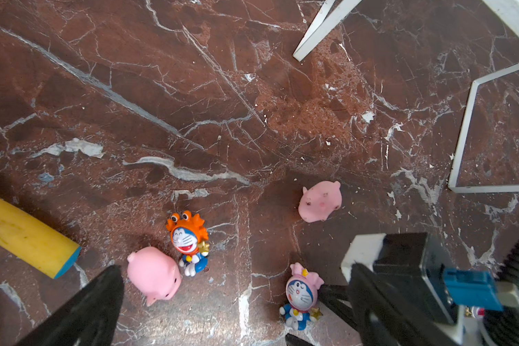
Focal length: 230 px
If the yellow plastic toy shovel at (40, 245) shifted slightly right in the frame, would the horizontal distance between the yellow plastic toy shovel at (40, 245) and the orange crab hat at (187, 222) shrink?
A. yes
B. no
A. yes
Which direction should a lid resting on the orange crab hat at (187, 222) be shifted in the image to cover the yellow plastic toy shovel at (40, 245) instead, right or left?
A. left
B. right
A. left
